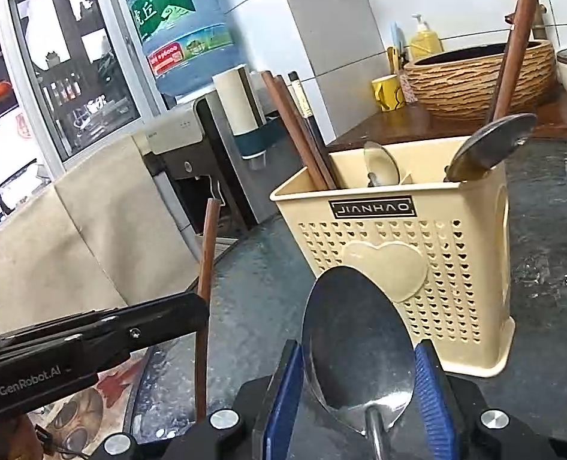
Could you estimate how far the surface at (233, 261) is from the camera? Looks like 57.1 cm.
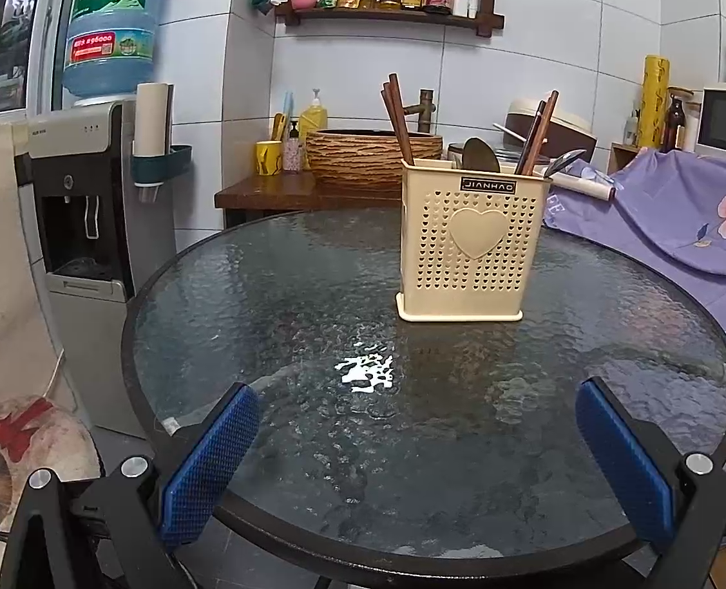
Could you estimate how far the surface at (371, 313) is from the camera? Looks like 42.0 cm.
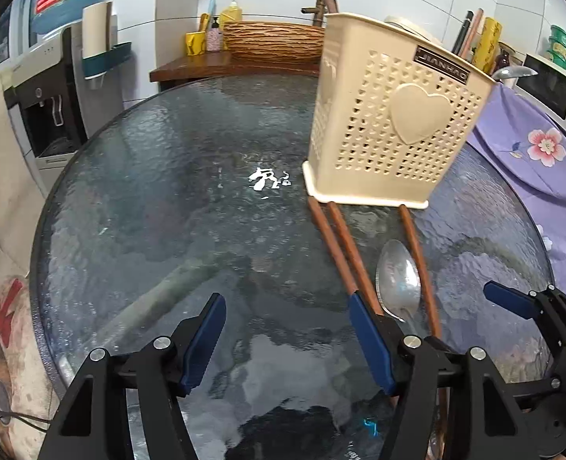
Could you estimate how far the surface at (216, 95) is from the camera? Looks like 38.4 cm.
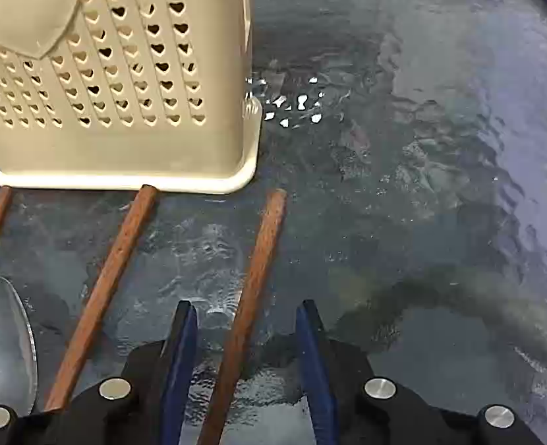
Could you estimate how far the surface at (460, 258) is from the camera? Looks like 15.0 cm.
